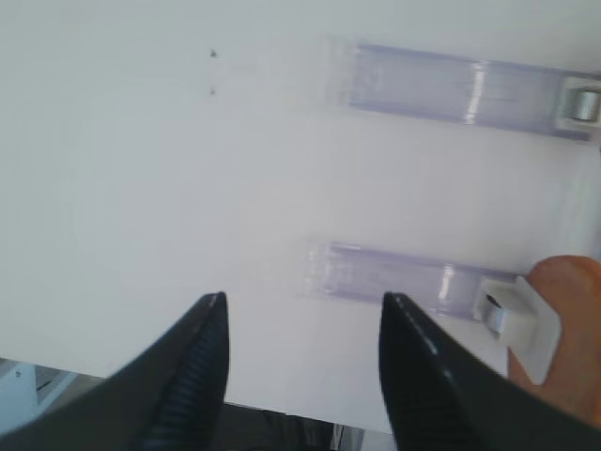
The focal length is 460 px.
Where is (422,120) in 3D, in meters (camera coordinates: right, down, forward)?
(0.068, -0.047, 0.259)

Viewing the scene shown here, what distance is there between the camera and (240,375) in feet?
1.021

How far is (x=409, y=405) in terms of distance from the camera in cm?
9.4

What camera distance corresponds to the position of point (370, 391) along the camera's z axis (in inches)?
11.97

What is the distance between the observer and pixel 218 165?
276 millimetres

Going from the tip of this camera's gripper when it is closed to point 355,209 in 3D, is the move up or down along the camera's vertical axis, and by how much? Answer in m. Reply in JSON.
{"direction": "up", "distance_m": 0.026}

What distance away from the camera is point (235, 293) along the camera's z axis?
0.972 ft

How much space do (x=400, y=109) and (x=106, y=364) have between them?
25.8 cm

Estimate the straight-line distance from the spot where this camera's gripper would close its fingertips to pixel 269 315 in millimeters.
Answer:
183

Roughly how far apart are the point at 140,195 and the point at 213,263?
0.202 ft

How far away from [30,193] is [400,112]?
233 mm

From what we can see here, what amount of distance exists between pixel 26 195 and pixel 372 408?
0.262m

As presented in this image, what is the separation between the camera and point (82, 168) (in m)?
0.284

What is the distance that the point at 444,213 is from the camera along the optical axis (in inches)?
10.66

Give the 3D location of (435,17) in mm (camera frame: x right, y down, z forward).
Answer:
(71, -99, 246)

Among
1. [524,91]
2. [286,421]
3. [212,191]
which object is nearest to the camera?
[524,91]

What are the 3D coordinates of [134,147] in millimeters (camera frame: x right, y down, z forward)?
(-100, -34, 278)

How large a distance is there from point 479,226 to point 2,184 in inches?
11.60

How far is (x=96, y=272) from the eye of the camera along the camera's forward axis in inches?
11.90

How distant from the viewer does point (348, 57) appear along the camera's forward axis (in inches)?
10.01

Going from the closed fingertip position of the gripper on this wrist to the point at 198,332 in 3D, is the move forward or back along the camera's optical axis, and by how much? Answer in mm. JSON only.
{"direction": "back", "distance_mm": 28}

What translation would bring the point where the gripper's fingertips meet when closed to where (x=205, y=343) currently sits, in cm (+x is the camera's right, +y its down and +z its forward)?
(-2.1, 0.0, -2.7)

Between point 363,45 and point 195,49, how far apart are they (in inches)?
3.69

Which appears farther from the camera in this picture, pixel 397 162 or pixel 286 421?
pixel 286 421

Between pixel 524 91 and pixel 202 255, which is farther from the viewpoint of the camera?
pixel 202 255

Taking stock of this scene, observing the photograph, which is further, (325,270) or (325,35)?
(325,270)

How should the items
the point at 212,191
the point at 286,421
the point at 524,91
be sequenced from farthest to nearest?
the point at 286,421
the point at 212,191
the point at 524,91
